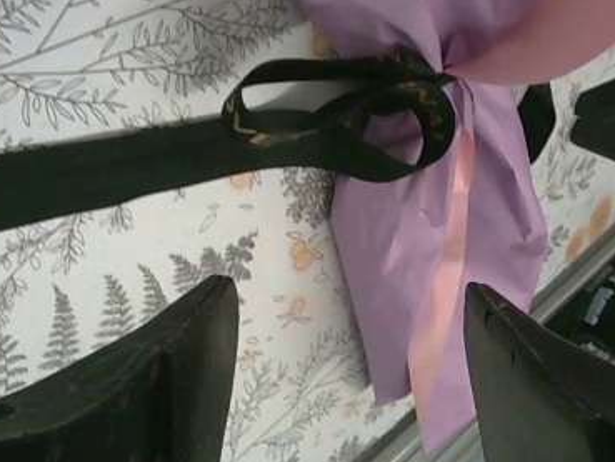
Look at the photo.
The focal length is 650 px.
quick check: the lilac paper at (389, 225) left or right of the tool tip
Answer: right
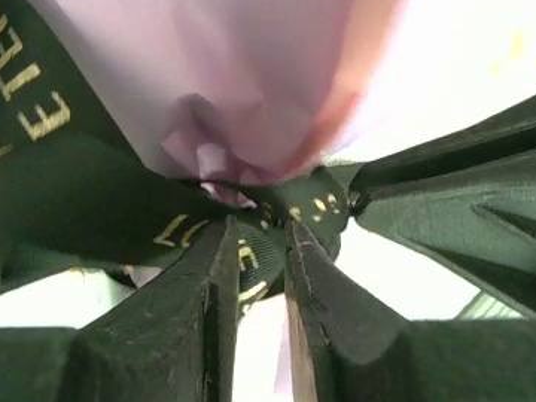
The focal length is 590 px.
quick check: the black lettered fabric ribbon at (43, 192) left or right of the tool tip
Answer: left
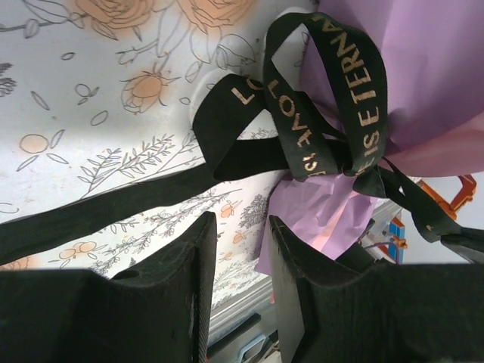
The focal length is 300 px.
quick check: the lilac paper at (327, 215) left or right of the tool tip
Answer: right
